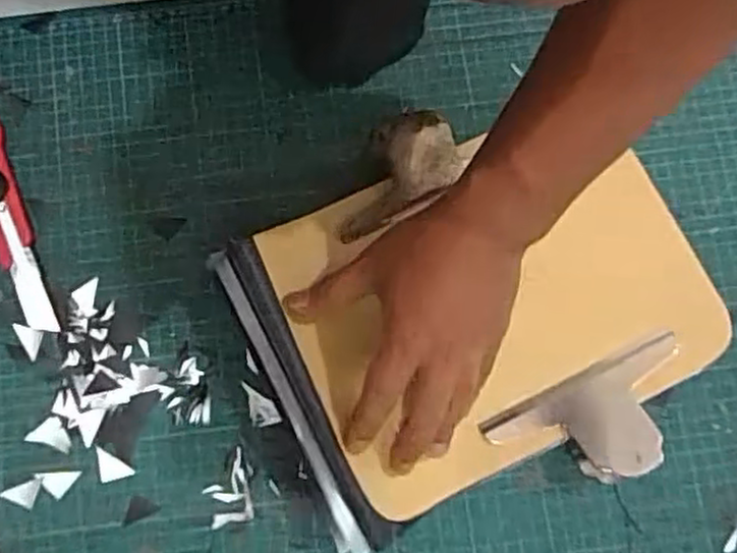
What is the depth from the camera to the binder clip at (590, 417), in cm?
46.1
